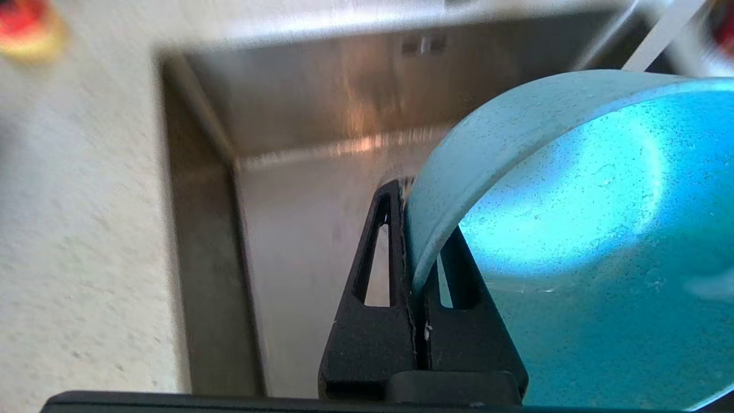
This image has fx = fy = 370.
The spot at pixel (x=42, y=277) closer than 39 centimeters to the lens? Yes
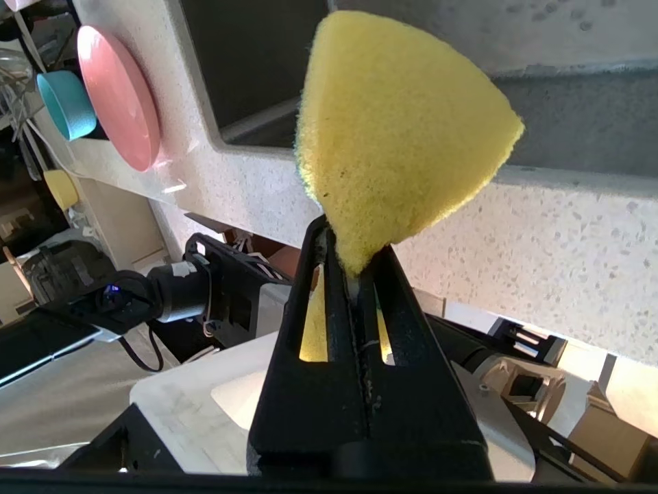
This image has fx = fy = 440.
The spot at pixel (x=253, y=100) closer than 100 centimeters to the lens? Yes
